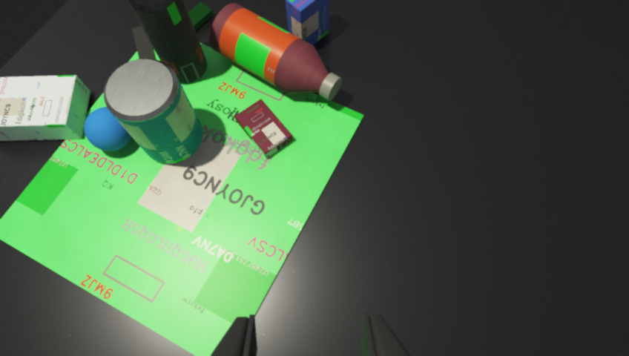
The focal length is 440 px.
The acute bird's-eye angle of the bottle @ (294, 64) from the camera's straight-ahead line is 55°.
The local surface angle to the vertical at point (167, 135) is 0°.
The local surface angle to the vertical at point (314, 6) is 1°.
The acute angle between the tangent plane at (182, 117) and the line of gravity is 0°.
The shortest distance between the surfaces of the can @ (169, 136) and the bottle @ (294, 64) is 8 cm.
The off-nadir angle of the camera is 22°.
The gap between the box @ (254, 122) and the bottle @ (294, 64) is 2 cm.
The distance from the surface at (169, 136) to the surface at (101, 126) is 9 cm.
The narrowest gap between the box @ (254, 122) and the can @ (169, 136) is 4 cm.
